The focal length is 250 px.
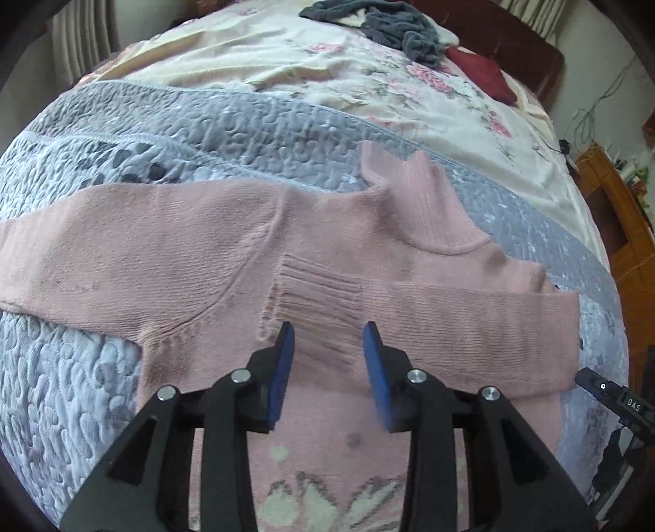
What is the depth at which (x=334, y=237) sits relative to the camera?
0.754 feet

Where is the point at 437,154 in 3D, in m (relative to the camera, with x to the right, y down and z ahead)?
(0.173, -0.182, 0.343)

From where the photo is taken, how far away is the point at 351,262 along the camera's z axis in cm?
22.3

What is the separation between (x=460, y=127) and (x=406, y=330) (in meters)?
0.473

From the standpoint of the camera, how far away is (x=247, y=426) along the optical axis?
6.4cm

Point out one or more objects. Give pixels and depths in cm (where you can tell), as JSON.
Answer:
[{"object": "pink sweater", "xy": [184, 246], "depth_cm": 18.1}, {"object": "grey quilted cover", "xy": [82, 389]}]

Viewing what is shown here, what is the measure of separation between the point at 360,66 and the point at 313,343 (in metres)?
0.585

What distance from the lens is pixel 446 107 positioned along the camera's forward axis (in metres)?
0.459

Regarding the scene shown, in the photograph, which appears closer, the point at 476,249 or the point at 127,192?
the point at 127,192

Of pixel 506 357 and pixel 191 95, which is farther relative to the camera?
pixel 191 95

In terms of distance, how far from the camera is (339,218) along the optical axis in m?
0.237

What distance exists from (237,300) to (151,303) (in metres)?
0.068

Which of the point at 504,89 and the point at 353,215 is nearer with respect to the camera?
the point at 353,215

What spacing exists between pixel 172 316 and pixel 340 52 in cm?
63.3

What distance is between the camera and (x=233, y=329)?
167mm

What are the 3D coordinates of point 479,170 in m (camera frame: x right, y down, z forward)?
(0.262, -0.173, 0.358)

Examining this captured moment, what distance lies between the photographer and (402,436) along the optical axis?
0.157 meters

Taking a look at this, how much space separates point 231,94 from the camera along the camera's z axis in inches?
10.68
